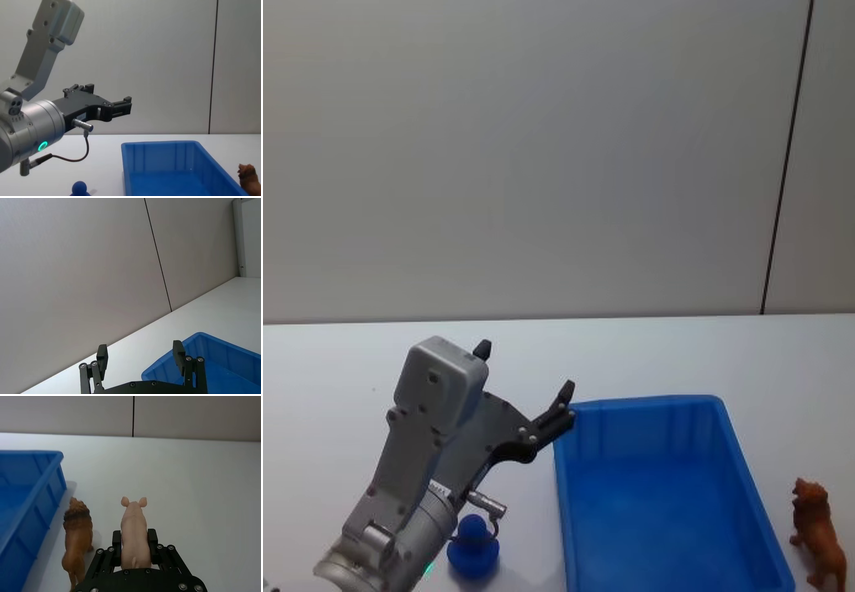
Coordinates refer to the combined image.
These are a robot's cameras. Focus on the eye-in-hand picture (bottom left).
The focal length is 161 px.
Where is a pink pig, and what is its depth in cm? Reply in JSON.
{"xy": [134, 514], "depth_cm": 17.3}
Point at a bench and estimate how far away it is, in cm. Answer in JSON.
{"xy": [195, 477], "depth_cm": 35.2}
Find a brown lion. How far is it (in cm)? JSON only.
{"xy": [77, 530], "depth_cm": 18.2}
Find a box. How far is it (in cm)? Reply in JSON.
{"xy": [24, 514], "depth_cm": 17.7}
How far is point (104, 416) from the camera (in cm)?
47.7
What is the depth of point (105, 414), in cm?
47.3
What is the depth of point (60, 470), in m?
0.28
